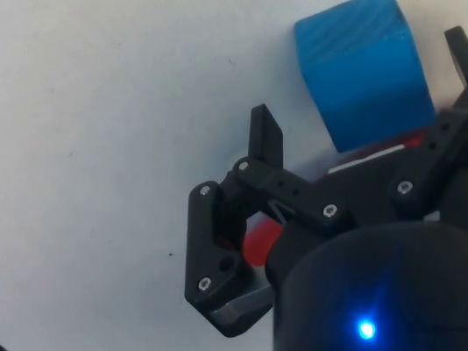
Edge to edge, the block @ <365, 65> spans 4.7 centimetres.
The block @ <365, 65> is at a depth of 22.5 centimetres.
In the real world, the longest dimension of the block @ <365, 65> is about 6.7 centimetres.
